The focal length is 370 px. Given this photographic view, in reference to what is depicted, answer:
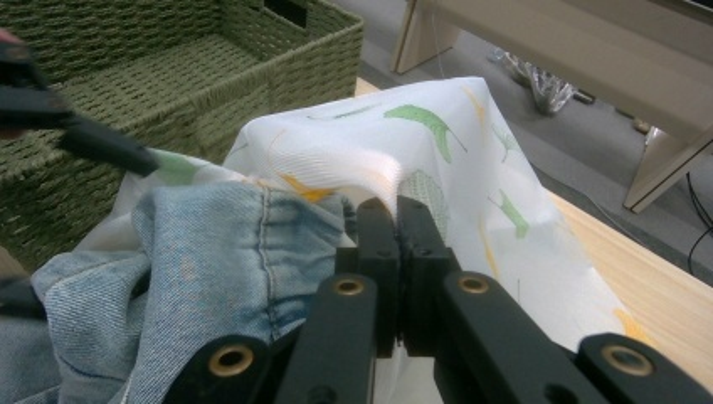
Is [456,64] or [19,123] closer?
[19,123]

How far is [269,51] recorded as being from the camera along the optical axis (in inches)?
20.65

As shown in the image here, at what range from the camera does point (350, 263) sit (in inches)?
3.36

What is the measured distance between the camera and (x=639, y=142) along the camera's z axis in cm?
185.7

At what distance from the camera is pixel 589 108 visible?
77.98 inches

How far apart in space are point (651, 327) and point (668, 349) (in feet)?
0.07

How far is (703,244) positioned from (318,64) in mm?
1743

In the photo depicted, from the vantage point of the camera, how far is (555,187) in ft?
4.99

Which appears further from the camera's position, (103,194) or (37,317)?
(103,194)

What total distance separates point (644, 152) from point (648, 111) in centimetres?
61.2

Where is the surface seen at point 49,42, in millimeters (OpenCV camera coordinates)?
(-334, -174, 396)

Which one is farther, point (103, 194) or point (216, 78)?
point (216, 78)

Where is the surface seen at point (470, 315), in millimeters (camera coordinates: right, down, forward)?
(19, 19, 62)

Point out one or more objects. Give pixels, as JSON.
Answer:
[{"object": "white cloth", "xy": [438, 143]}, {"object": "denim waistband", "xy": [227, 244]}]

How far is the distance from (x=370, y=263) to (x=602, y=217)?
5.520ft

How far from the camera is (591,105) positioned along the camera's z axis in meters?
2.01

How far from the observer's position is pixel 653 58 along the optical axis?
120.8 centimetres

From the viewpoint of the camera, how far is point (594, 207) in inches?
58.13
